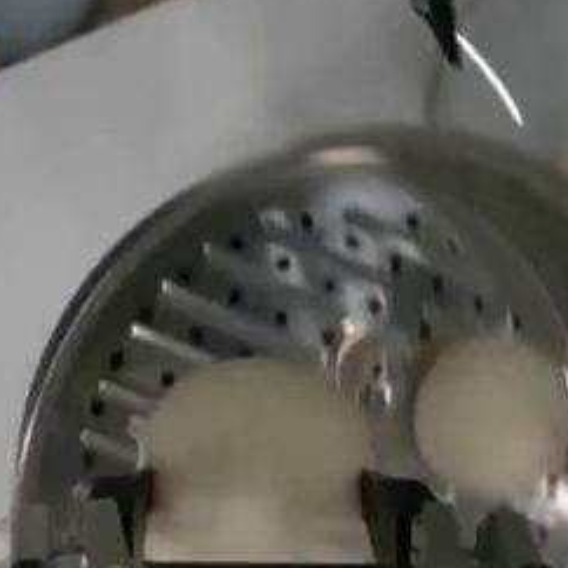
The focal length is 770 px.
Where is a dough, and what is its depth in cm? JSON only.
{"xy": [489, 402], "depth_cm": 34.1}
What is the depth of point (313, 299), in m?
0.364
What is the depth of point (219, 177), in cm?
28.3
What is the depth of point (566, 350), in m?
0.386
